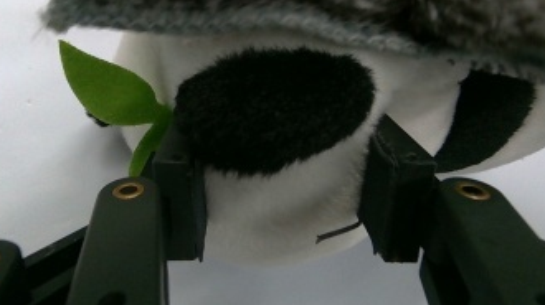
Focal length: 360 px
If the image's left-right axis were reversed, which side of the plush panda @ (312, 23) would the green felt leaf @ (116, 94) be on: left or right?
right

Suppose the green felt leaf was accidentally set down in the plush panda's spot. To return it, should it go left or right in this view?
left

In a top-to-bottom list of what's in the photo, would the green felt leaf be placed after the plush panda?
yes

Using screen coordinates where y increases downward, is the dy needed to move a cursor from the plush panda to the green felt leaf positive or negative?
positive

